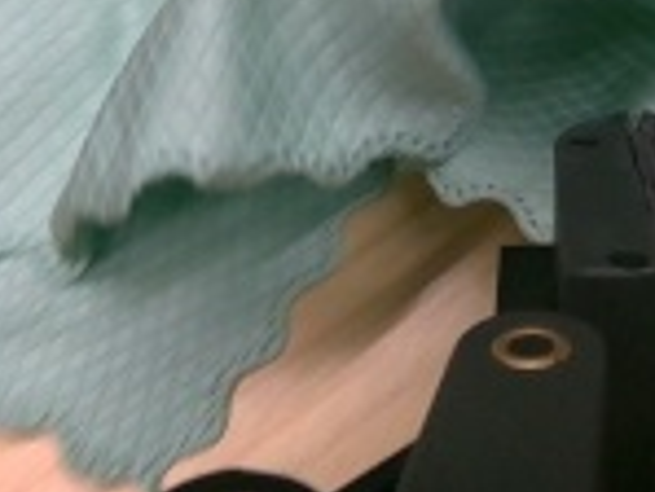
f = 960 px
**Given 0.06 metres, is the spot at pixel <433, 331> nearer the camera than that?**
No

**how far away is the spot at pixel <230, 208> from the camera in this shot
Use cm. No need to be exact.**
13

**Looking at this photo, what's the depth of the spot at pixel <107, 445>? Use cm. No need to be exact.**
12

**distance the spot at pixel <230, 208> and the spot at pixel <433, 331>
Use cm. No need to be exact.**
3

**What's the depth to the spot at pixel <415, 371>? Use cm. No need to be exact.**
13

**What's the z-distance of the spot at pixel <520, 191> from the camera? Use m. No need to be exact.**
0.12

